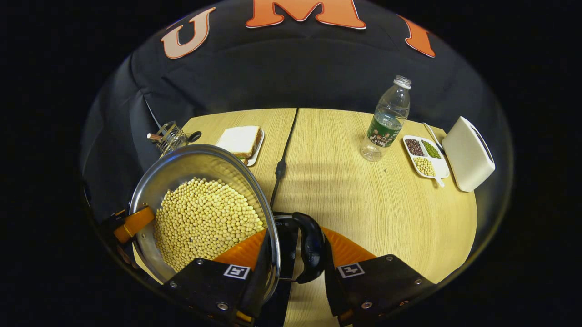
For this photo, is the sandwich plate @ (x=241, y=141) or the surface at (x=207, y=185) closer to the camera?
the surface at (x=207, y=185)
depth from camera for the wooden table @ (x=363, y=204)
approximately 260 millimeters
What's the range from the camera to the surface at (x=364, y=200)?
approximately 265 millimeters
Distance between the surface at (x=364, y=200) and the wooden table @ (x=363, y=204) please
approximately 10 millimeters
What is the direct line distance between the surface at (x=405, y=214) and the surface at (x=218, y=73)?
approximately 771 millimeters
How far do you reckon the sandwich plate @ (x=241, y=141) is from the surface at (x=333, y=193)?
approximately 248 millimeters
